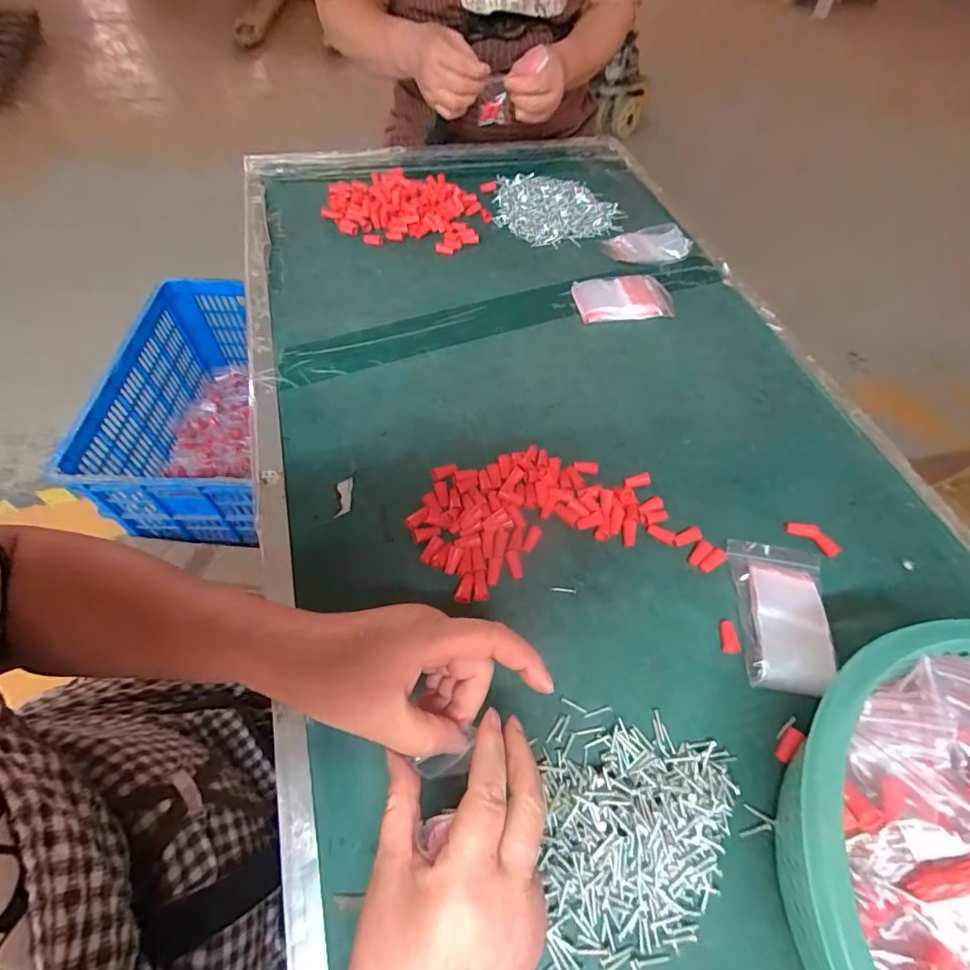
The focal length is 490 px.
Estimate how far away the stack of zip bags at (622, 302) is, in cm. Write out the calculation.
Endpoints: (573, 302), (670, 295)
Physical size: about 11.7 cm
Size in the image = sqrt((670 - 573)^2 + (302 - 295)^2) = 97 px
Depth = focal length * physical size / size in the image = 490 * 11.7 / 97 = 59.1 cm
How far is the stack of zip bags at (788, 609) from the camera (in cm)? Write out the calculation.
Endpoints: (773, 547), (797, 694)
Physical size: about 11.4 cm
Size in the image = sqrt((797 - 773)^2 + (694 - 547)^2) = 149 px
Depth = focal length * physical size / size in the image = 490 * 11.4 / 149 = 37.5 cm
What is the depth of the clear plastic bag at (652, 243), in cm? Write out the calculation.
Endpoints: (608, 256), (690, 239)
Physical size: about 11.1 cm
Size in the image = sqrt((690 - 608)^2 + (256 - 239)^2) = 84 px
Depth = focal length * physical size / size in the image = 490 * 11.1 / 84 = 64.8 cm
